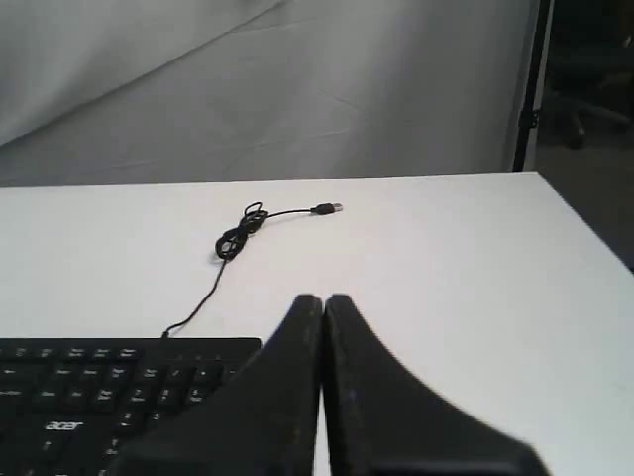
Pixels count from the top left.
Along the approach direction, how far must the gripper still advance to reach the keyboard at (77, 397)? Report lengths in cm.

16.6

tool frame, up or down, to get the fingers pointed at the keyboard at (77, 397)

down

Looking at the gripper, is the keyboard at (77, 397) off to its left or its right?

left

